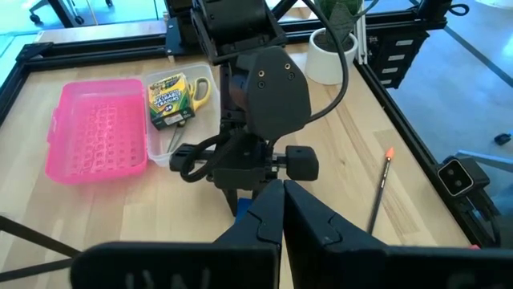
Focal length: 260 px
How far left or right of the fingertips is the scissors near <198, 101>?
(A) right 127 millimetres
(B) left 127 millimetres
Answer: (B)
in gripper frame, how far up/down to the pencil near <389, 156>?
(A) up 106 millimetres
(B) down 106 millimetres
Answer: (B)
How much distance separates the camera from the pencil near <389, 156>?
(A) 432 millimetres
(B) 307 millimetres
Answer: (A)
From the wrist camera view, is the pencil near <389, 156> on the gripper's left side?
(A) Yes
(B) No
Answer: (B)
